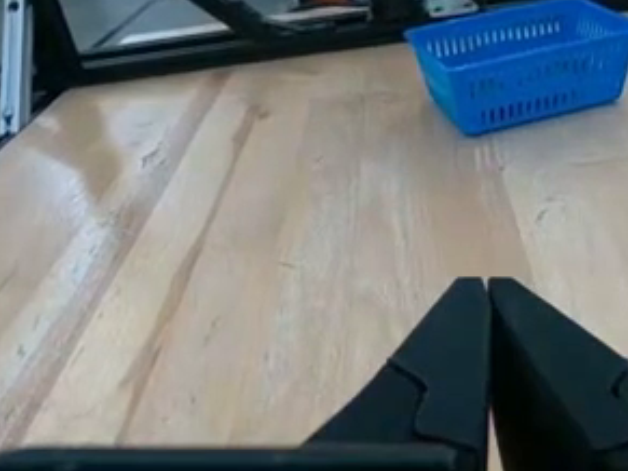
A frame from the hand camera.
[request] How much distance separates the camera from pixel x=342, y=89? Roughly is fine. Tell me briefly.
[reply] I'd say 25 inches.
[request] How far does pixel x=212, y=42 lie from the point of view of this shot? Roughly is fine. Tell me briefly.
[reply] The depth is 31 inches.
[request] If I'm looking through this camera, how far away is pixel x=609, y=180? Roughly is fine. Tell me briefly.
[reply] 16 inches.
